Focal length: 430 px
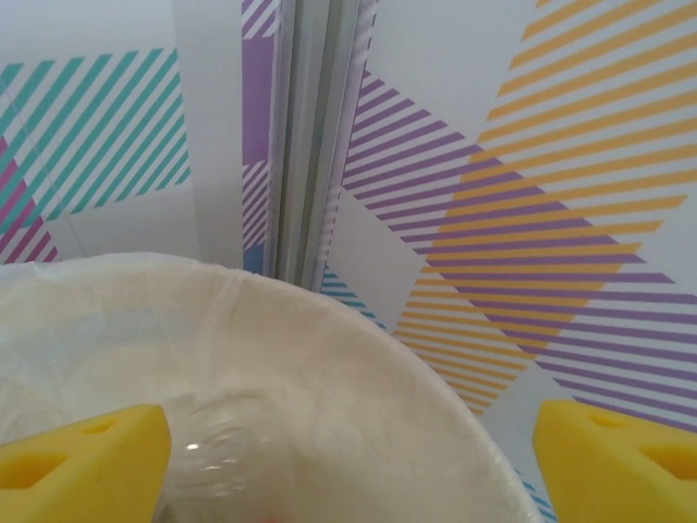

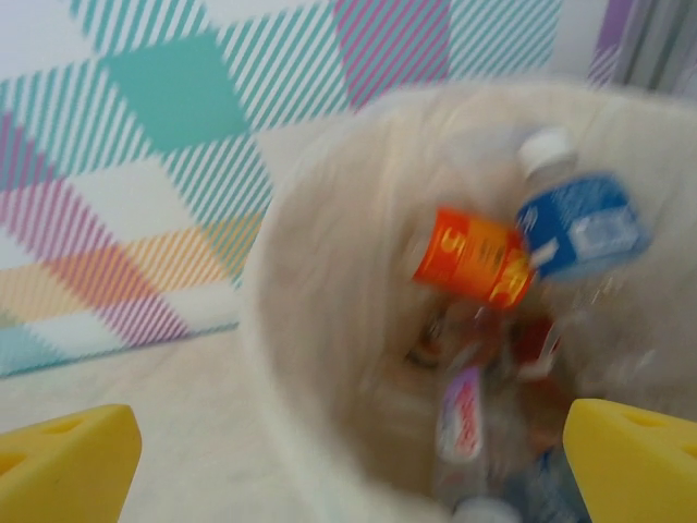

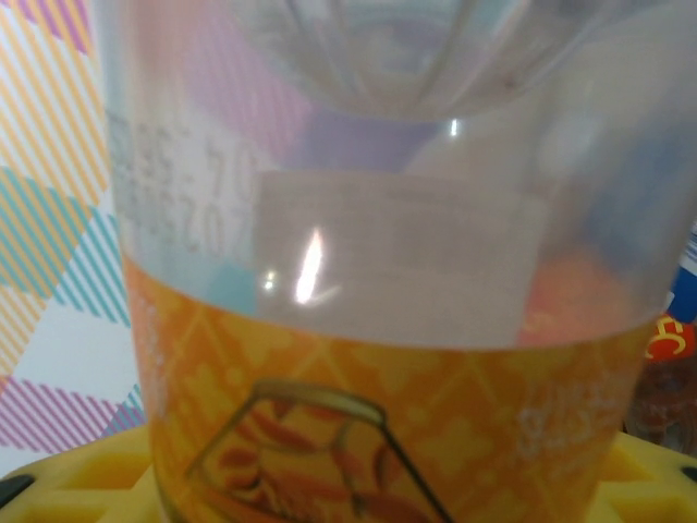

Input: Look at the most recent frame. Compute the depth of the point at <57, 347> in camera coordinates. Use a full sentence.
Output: The z-distance from the camera to the point at <57, 347> is 33.7 centimeters.
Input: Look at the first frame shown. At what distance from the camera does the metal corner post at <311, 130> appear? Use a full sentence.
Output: In camera coordinates, the metal corner post at <311, 130> has a depth of 28.4 centimeters.
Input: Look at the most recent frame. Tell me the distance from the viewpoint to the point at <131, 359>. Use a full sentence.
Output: The point at <131, 359> sits 35.8 centimeters from the camera.
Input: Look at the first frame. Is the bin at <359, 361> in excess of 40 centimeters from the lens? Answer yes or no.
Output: no
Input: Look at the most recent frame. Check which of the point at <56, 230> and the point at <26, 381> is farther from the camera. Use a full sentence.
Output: For the point at <56, 230> versus the point at <26, 381>, the deeper object is the point at <26, 381>.
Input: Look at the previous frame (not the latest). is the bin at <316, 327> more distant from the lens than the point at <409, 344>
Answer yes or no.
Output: no
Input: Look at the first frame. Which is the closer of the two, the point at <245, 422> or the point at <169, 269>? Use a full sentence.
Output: Of the point at <169, 269> and the point at <245, 422>, the one nearer the lens is the point at <169, 269>.
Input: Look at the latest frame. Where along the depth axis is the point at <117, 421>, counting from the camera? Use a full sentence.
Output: The photo places the point at <117, 421> at a depth of 39.4 centimeters.
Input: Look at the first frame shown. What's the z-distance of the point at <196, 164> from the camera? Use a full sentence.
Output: From where the picture was taken, the point at <196, 164> is about 28.0 centimeters away.
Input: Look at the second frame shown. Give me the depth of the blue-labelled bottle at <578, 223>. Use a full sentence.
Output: The blue-labelled bottle at <578, 223> appears at a camera distance of 23.7 centimeters.
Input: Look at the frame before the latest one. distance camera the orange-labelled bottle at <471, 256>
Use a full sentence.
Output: Measured from the camera, the orange-labelled bottle at <471, 256> is 28.9 centimeters away.
